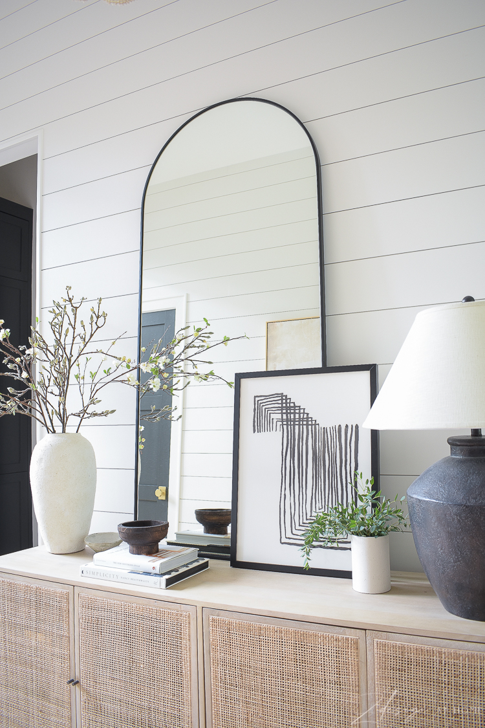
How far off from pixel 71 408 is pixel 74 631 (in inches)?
34.3

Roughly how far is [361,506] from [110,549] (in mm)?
745

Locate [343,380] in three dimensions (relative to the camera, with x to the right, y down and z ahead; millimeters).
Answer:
(268, 43, 1317)

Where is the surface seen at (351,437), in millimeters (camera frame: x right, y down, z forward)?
(280, 189, 1277)

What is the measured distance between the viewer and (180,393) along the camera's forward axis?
161cm

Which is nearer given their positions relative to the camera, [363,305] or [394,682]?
[394,682]

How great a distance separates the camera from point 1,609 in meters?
1.39

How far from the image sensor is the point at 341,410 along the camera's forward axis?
1305 millimetres

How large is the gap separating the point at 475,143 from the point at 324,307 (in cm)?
57

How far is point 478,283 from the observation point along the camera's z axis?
1265mm

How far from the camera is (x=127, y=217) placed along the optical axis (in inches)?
72.4

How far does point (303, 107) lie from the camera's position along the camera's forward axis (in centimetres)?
153

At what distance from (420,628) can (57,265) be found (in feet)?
5.80

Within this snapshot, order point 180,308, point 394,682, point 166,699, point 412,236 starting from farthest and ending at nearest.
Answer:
point 180,308, point 412,236, point 166,699, point 394,682

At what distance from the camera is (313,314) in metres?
1.43

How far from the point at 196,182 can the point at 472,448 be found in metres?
1.19

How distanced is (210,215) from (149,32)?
819 millimetres

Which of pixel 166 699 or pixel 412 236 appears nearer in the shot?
pixel 166 699

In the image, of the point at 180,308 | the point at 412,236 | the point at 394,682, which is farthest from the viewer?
the point at 180,308

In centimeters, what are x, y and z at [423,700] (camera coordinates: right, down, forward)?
(32, 60, 89)

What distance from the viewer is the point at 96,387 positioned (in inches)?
73.8

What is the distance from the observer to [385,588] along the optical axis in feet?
3.61

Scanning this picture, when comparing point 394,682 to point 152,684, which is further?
point 152,684
